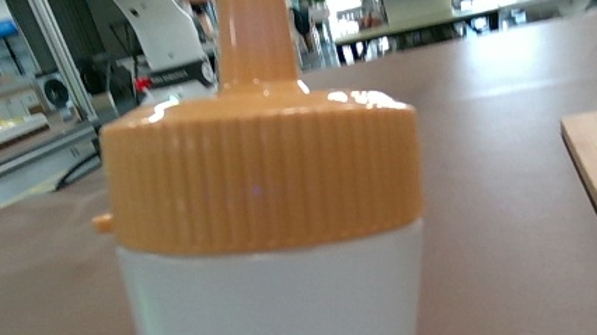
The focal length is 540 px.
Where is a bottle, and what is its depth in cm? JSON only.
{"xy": [265, 220], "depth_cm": 6.7}
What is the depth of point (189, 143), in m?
0.066
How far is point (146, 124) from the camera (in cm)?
6.9
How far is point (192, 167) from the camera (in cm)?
6.6
